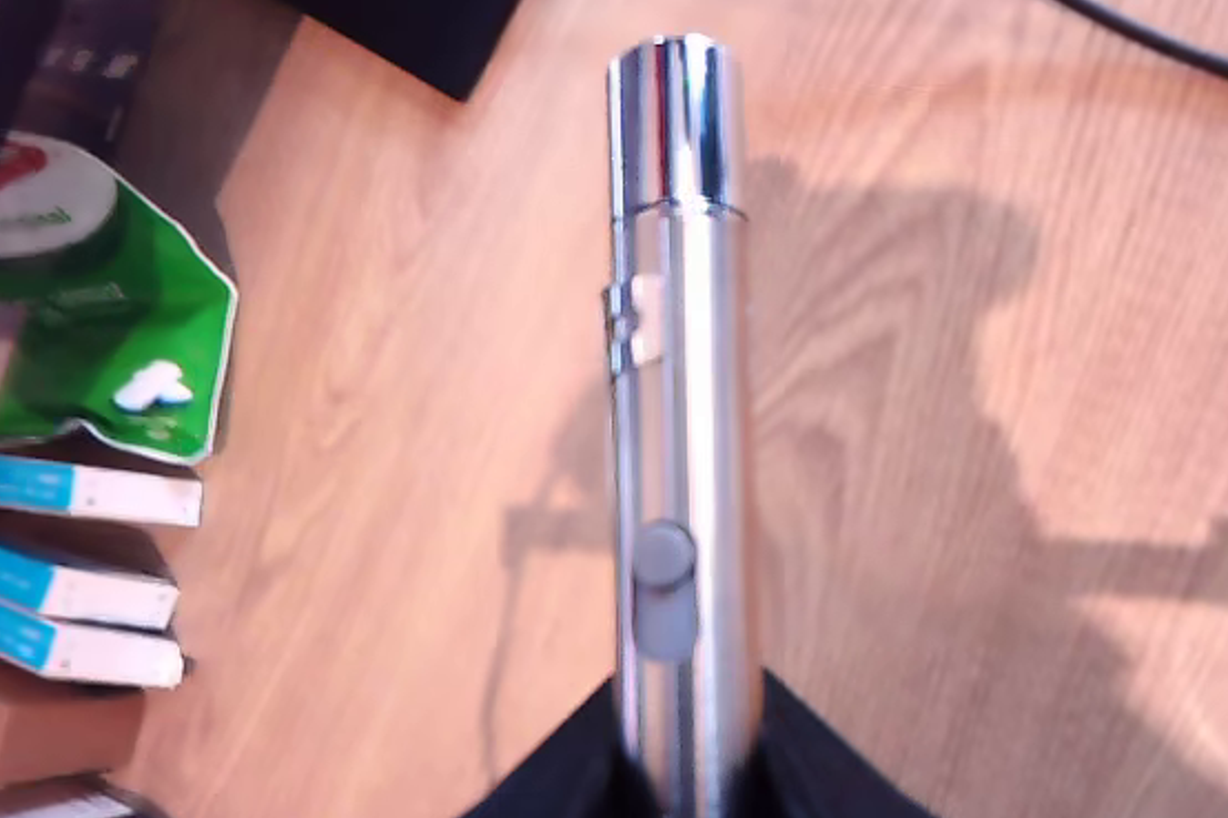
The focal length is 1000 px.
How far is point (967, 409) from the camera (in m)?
0.263
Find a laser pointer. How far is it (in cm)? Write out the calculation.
Location: (681, 382)
Edges: (614, 522), (740, 517)
Apparent size = √((740 - 614)² + (522 - 517)²) = 126 px
Actual size ≈ 1.3 cm
Distance from the camera = focal length × actual size / apparent size = 1000 × 1.3 / 126 = 10.3 cm
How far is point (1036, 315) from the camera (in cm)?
25.8
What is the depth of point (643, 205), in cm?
10.9
